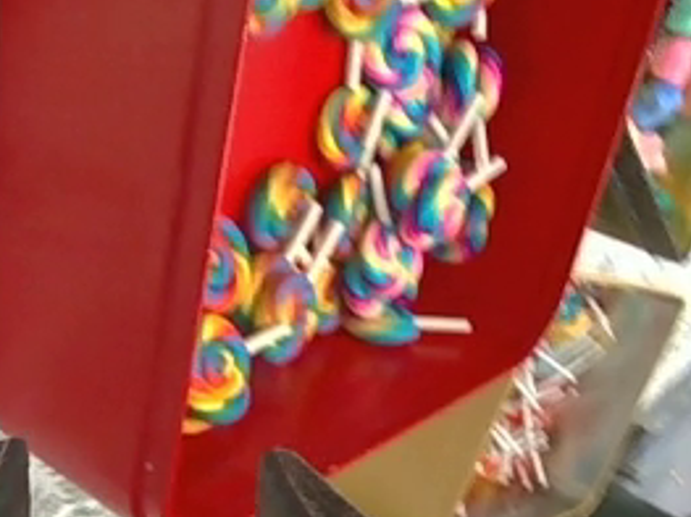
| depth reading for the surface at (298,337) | 28.5 cm |
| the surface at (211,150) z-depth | 17.0 cm |
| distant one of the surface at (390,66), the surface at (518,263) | The surface at (518,263) |
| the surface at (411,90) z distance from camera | 30.6 cm |
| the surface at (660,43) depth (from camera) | 47.7 cm |
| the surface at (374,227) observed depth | 31.7 cm |
